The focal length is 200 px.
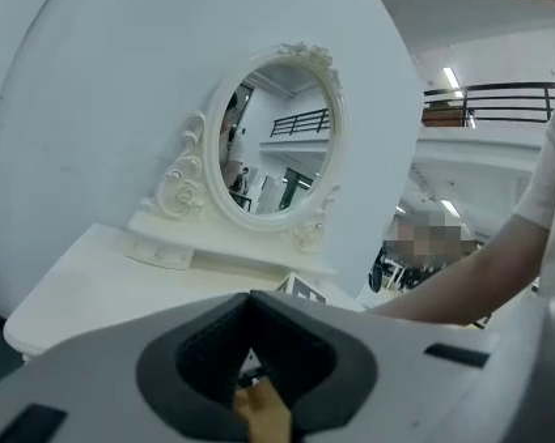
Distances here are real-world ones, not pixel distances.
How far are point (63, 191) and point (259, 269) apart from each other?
70.9 centimetres

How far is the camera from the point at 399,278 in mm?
4735

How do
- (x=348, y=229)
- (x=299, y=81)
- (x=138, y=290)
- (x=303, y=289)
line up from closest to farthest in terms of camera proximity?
1. (x=303, y=289)
2. (x=138, y=290)
3. (x=299, y=81)
4. (x=348, y=229)

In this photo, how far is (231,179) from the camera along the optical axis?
635mm

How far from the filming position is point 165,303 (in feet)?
1.157

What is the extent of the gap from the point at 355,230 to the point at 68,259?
1075 millimetres

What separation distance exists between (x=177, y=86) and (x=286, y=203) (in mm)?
562

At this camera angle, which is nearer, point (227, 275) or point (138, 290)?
point (138, 290)

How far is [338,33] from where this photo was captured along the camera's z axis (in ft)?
2.039

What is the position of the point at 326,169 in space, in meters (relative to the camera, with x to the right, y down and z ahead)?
(0.202, -0.208, 0.778)

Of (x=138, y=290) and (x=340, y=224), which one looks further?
(x=340, y=224)

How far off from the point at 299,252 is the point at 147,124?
719 millimetres

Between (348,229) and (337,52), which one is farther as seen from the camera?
(348,229)

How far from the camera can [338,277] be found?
1.022 m

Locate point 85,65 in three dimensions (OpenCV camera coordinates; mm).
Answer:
(-548, -442, 298)

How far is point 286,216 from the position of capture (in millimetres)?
748

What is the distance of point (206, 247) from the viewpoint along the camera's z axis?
0.496 meters

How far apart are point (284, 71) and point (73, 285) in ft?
2.760

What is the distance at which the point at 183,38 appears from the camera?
0.407 meters

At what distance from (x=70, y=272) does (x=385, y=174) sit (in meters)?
1.264

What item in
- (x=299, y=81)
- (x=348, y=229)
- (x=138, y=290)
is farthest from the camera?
(x=348, y=229)

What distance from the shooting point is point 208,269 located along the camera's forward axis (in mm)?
566

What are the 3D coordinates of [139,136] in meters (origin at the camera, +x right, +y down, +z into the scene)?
(-0.403, -0.244, 0.456)
